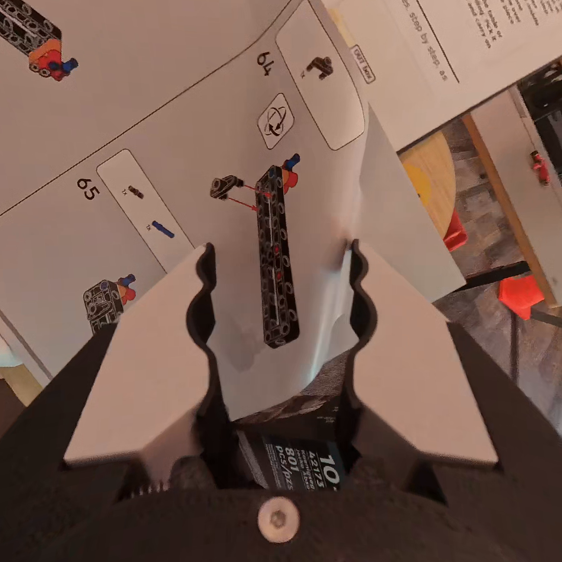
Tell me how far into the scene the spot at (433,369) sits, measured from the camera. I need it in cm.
7.8 centimeters
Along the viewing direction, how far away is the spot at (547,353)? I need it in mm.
2912 millimeters
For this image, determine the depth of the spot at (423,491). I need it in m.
0.064 meters
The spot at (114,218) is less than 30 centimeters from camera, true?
yes
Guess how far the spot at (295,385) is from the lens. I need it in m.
0.163 meters
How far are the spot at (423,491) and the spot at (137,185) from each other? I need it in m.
0.145 meters
